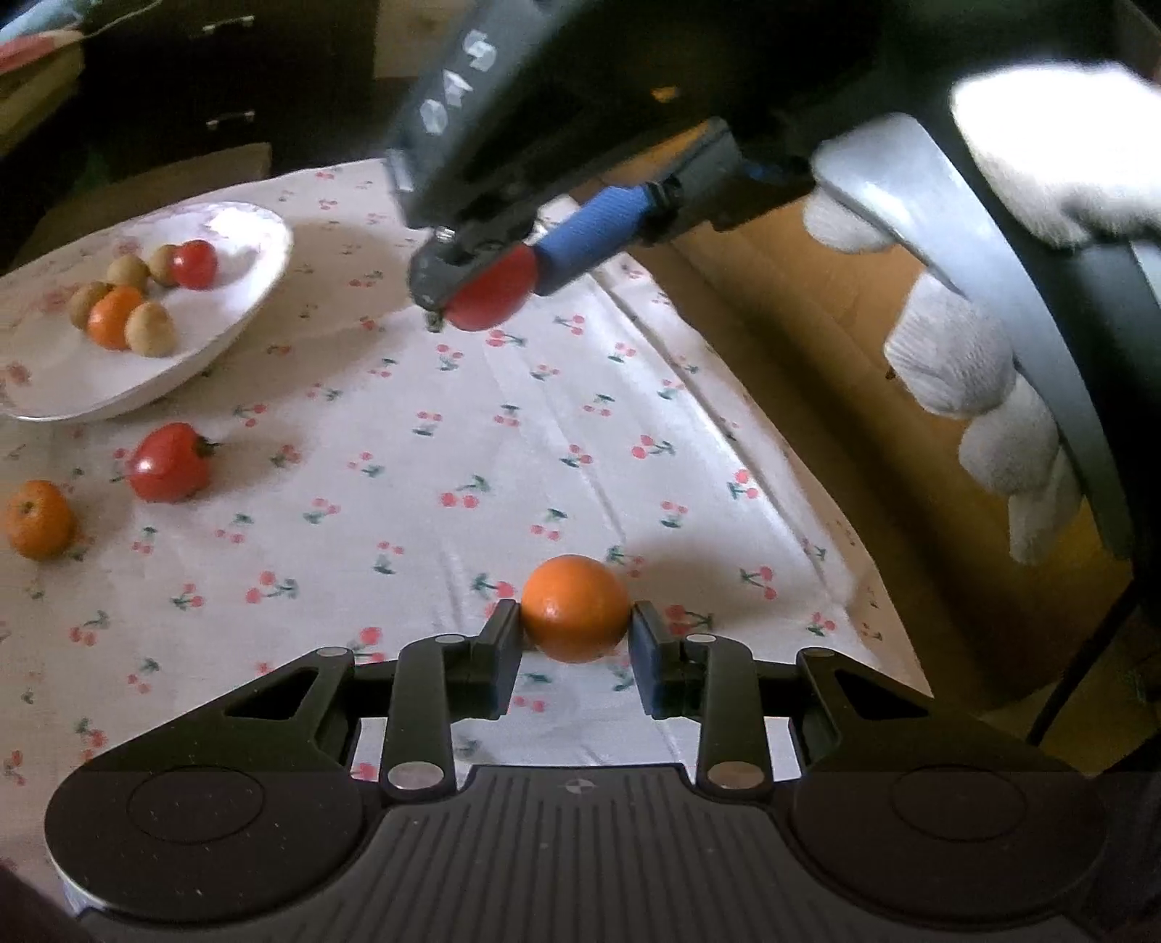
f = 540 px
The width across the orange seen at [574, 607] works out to 30 mm.
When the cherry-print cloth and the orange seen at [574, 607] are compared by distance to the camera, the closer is the orange.
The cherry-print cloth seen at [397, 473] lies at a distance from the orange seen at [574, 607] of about 96 mm.
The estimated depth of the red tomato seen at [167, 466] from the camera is 155 mm.
